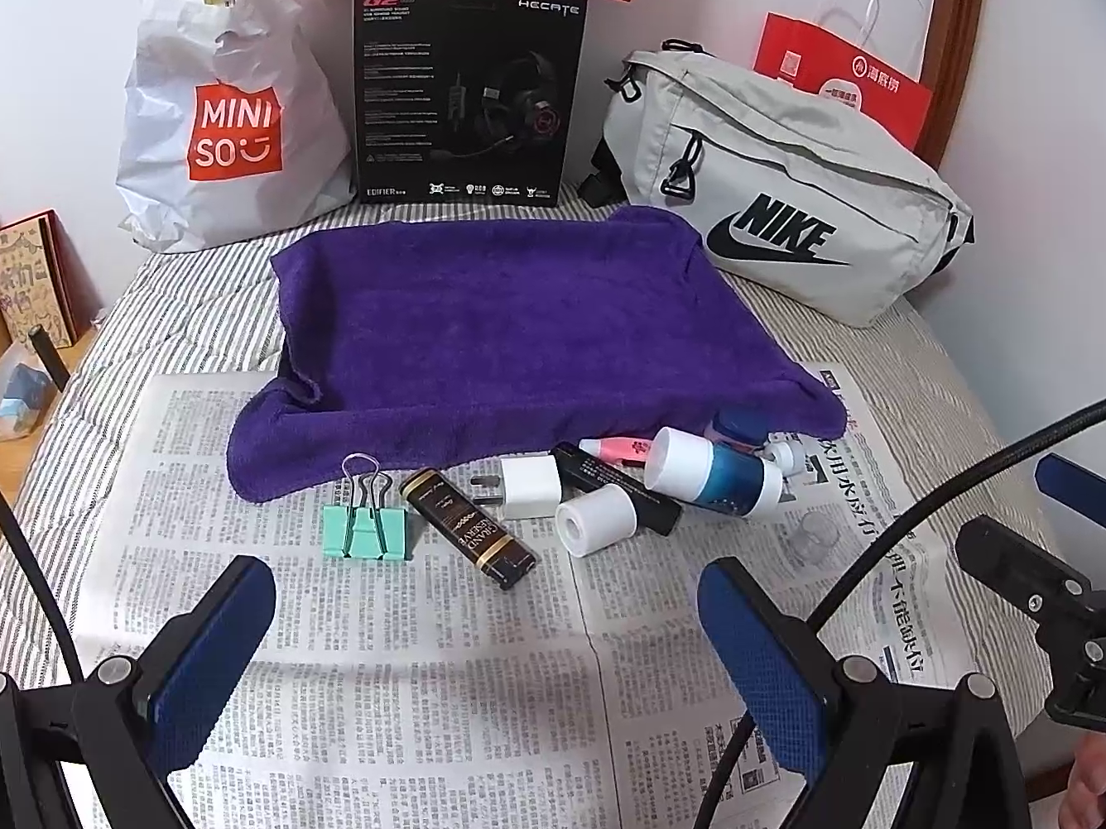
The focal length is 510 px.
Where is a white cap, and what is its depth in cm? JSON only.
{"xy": [676, 470], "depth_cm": 24.8}
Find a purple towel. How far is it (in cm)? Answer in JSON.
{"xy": [437, 343], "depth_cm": 34.4}
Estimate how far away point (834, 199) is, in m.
0.356
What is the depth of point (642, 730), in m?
0.187
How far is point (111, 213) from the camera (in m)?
0.523
